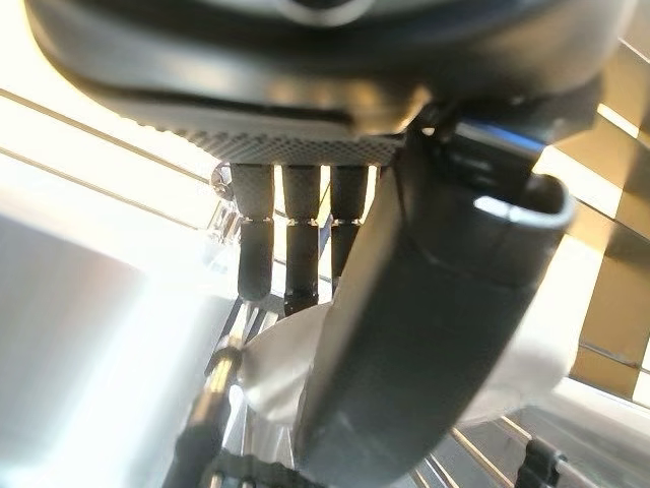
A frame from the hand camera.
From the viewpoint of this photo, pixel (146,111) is 6.2 centimeters away.
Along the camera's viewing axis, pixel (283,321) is 11.3 centimeters out.
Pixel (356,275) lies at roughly 6.3 centimeters from the camera.
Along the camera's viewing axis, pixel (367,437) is 6.9 centimeters out.
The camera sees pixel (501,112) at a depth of 5.1 centimeters.
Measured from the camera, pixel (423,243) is 5.0 centimeters away.
